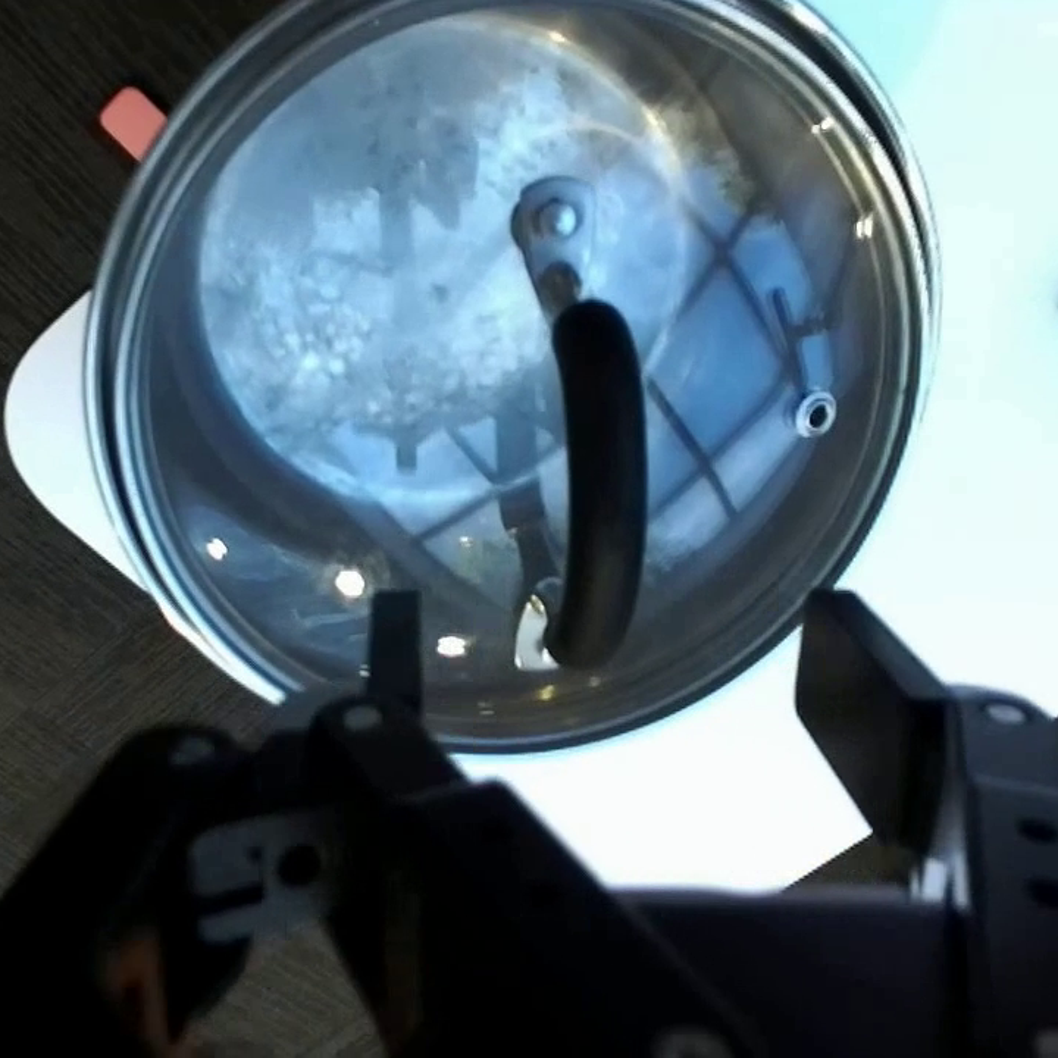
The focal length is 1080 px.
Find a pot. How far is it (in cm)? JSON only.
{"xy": [516, 310], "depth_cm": 31.2}
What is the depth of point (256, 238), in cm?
29.3
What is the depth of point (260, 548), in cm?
28.9
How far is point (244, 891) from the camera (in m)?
0.12
